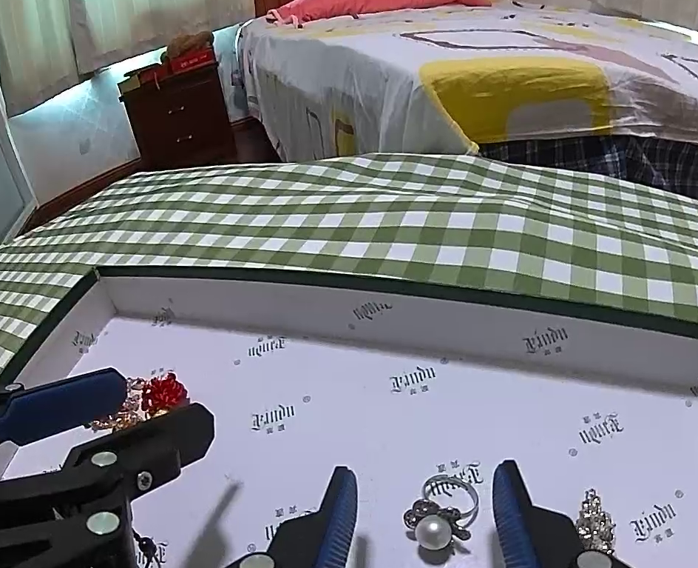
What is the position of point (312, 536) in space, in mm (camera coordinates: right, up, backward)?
(-9, -51, -83)

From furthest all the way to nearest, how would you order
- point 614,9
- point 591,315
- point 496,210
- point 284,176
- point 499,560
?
point 614,9 → point 284,176 → point 496,210 → point 591,315 → point 499,560

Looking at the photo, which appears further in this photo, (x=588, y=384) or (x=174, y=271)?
(x=174, y=271)

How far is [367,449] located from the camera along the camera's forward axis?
0.158m

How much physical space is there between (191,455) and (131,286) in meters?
0.147

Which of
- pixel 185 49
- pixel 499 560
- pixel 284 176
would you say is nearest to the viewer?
pixel 499 560

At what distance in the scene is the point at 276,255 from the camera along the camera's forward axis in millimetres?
281

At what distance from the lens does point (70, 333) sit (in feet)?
0.760

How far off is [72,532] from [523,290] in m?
0.212

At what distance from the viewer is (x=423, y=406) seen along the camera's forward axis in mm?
169

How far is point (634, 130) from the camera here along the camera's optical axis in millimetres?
430

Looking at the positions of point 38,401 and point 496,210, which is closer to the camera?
point 38,401

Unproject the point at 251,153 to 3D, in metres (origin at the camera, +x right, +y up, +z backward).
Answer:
(-0.465, 0.614, -2.035)

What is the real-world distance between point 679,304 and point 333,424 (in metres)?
0.183

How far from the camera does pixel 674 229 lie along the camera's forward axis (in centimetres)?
28.2

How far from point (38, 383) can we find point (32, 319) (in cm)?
11.7

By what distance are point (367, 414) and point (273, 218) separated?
0.192 m

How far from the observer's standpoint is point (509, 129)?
41.3cm

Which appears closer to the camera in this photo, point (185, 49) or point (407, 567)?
point (407, 567)

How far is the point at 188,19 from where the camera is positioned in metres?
1.875

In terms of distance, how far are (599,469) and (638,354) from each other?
50 millimetres

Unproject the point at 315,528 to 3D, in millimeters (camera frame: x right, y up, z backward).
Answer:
(-9, -51, -86)

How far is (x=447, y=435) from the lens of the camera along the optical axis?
0.512 feet
